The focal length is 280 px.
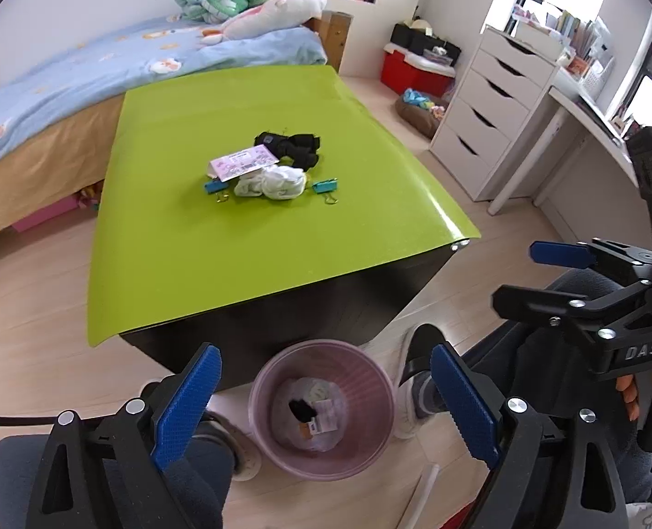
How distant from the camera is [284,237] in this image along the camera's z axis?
27.3cm

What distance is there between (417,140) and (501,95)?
521 mm

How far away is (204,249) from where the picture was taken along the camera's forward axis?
24.9cm

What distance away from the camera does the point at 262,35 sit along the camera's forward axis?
0.55 meters

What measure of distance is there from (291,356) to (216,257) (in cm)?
21.4

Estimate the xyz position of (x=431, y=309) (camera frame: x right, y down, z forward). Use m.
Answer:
(0.285, 0.120, 0.717)

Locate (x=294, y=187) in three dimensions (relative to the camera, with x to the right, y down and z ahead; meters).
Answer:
(-0.032, -0.079, 0.279)

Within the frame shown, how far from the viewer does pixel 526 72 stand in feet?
1.97

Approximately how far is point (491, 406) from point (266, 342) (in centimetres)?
31.9

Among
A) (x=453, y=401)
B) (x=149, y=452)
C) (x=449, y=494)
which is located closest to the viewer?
(x=149, y=452)

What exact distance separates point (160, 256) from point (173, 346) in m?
0.09

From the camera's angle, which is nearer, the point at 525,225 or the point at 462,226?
the point at 462,226

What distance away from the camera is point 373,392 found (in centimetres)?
41.6

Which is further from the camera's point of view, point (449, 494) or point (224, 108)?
point (449, 494)

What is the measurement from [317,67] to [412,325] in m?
0.69

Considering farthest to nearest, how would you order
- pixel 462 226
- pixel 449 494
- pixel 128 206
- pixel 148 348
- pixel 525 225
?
pixel 525 225
pixel 449 494
pixel 462 226
pixel 128 206
pixel 148 348

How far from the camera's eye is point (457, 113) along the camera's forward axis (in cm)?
95.8

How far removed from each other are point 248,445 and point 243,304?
395mm

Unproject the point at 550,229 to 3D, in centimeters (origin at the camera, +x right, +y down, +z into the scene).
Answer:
(116.2, -19.1, 111.0)

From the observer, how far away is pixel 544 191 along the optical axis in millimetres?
1108

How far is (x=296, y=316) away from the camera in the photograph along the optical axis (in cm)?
31.0

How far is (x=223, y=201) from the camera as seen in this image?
285mm

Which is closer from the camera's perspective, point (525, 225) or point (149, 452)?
point (149, 452)
